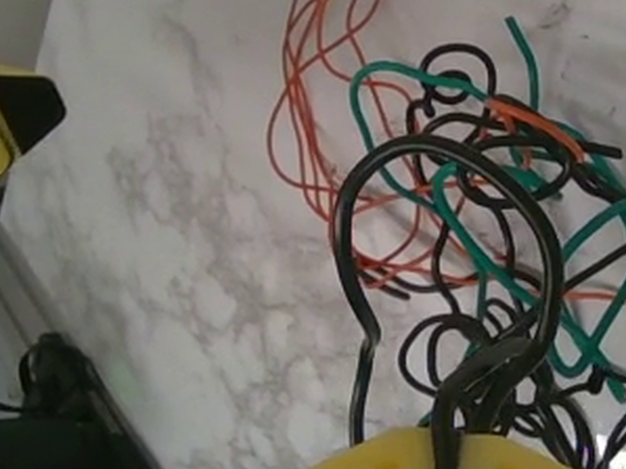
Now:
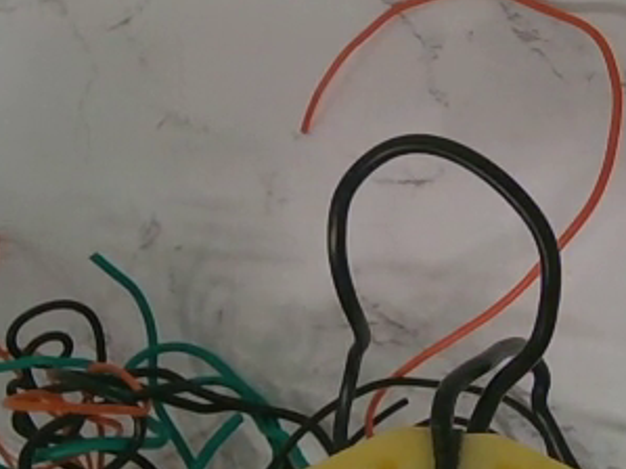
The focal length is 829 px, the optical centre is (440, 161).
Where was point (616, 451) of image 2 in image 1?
out of view
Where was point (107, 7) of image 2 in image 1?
out of view
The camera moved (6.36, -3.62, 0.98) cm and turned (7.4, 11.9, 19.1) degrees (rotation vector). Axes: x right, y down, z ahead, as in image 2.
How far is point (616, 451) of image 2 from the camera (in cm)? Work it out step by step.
Same point in image 1: out of view, so can't triangulate
Depth by eye: about 17.8 cm
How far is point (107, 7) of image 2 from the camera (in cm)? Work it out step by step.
Same point in image 1: out of view, so can't triangulate
Depth by eye: about 27.9 cm
